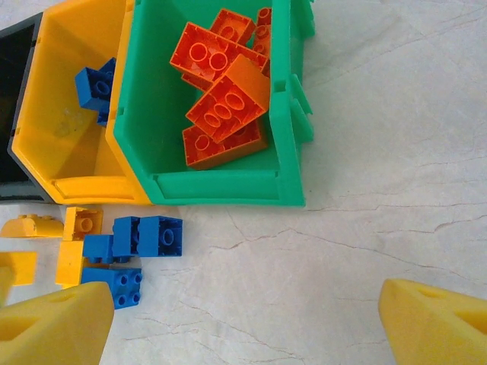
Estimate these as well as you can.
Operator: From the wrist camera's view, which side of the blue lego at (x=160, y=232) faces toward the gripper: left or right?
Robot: right
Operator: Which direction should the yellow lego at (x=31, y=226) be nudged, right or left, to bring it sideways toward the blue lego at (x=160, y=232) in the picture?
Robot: right
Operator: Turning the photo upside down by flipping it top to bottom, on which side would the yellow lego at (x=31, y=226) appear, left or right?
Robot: left
